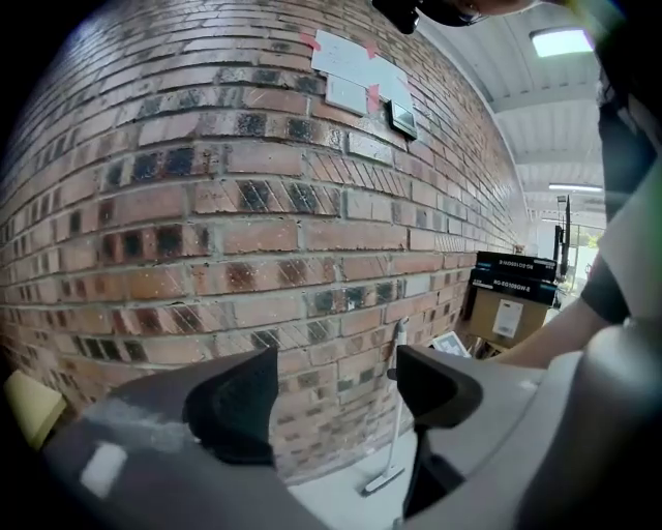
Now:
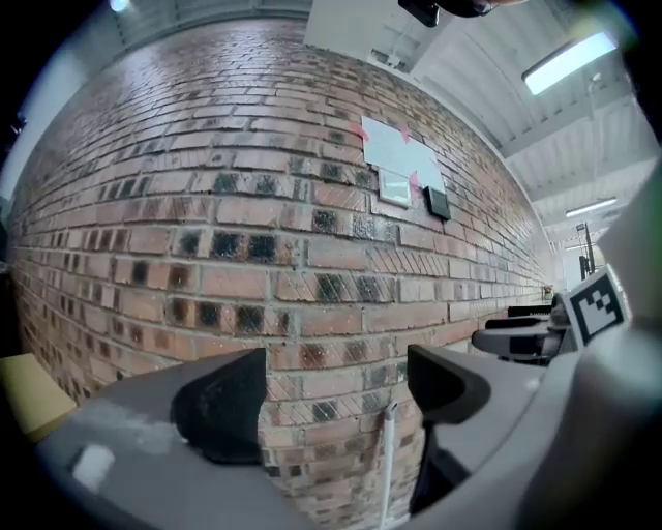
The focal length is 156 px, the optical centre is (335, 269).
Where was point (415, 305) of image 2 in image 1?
[366, 224]
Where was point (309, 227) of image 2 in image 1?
[232, 131]
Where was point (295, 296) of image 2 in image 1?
[213, 208]
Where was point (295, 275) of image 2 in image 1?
[213, 185]
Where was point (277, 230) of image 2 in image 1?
[196, 140]
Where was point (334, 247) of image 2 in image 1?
[261, 150]
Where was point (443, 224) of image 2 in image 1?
[407, 142]
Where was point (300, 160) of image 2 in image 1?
[231, 70]
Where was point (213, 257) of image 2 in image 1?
[134, 182]
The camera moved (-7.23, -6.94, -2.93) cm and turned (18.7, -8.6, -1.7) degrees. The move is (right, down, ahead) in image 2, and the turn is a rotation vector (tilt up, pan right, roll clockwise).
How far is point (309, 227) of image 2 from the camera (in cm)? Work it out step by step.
In image 1: (232, 131)
Lens distortion: too large to triangulate
Estimated depth ≈ 27.5 cm
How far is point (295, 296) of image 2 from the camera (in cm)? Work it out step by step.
In image 1: (213, 208)
Lens distortion: too large to triangulate
Estimated depth ≈ 25.4 cm
